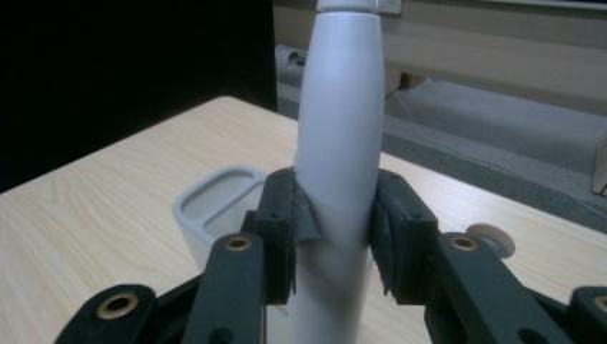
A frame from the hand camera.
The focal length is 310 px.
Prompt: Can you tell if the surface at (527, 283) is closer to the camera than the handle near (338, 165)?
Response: no

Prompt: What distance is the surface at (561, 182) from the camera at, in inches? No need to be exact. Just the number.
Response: 53

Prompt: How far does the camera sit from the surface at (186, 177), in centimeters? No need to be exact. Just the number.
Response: 44

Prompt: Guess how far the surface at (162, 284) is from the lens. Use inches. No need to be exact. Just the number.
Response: 12

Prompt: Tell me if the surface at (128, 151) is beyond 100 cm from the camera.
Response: no

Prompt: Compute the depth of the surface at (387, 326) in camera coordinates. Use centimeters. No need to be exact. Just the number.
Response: 27

